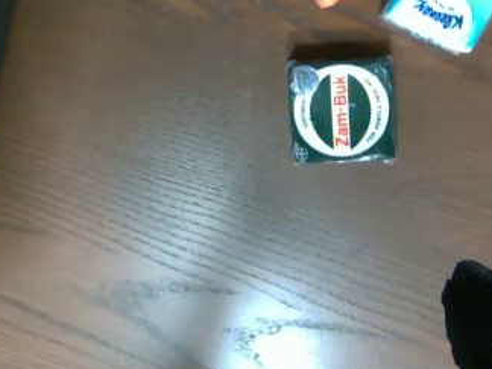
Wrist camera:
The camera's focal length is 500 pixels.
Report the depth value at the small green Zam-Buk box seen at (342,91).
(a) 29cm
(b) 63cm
a
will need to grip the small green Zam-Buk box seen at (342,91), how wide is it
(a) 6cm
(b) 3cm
a
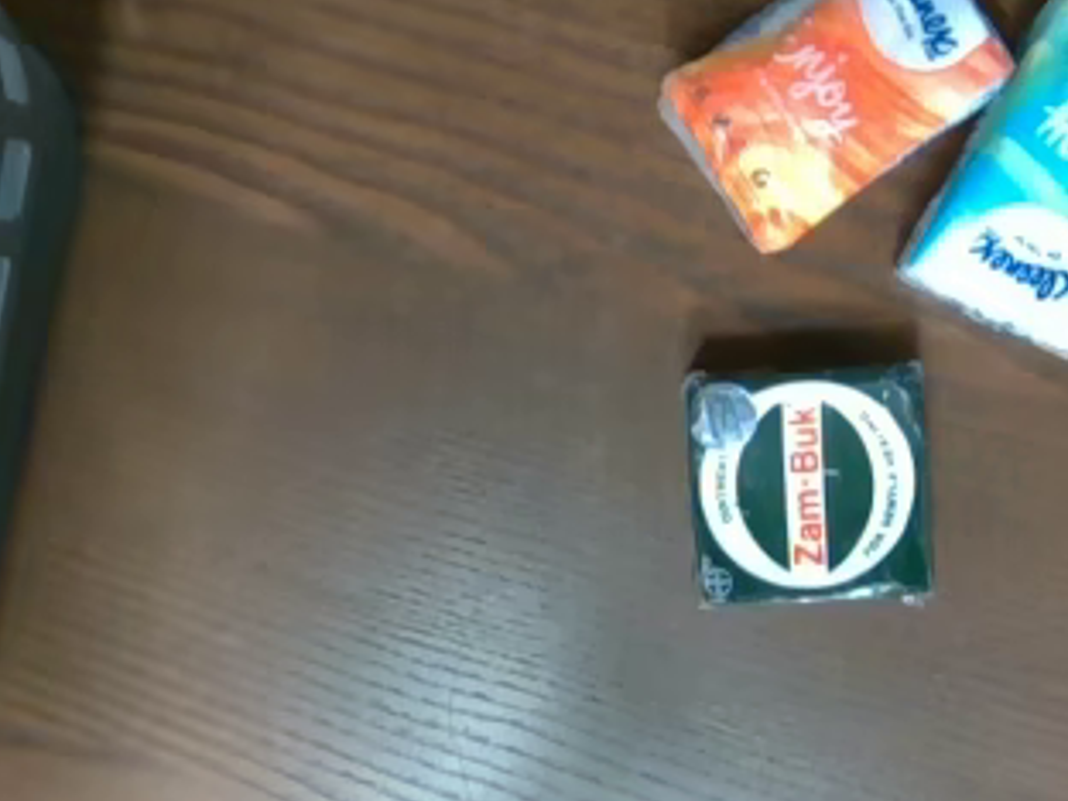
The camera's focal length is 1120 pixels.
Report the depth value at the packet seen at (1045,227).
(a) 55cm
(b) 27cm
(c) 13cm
b
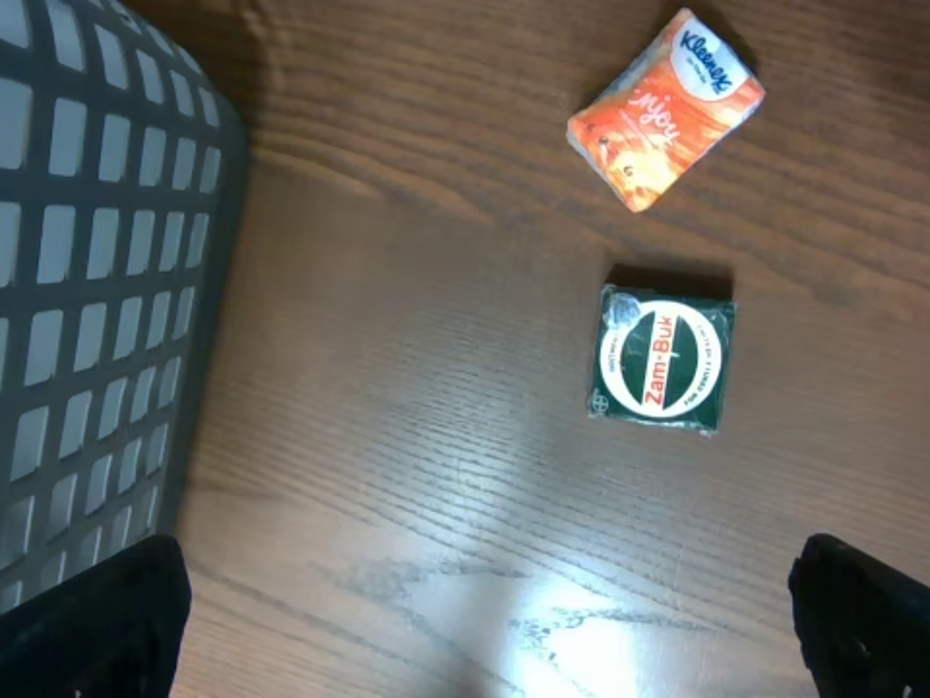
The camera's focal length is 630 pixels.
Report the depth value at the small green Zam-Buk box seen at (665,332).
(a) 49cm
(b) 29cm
b
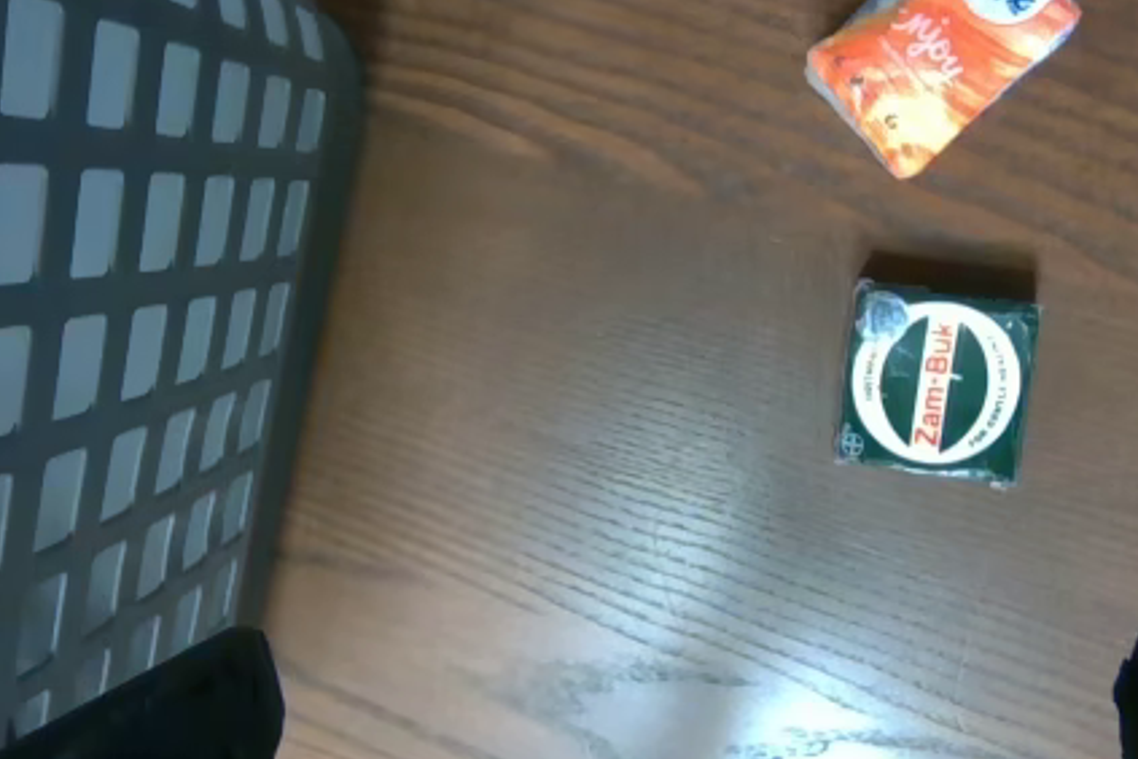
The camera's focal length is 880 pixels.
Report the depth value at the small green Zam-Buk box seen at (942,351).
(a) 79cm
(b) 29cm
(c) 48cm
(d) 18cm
b
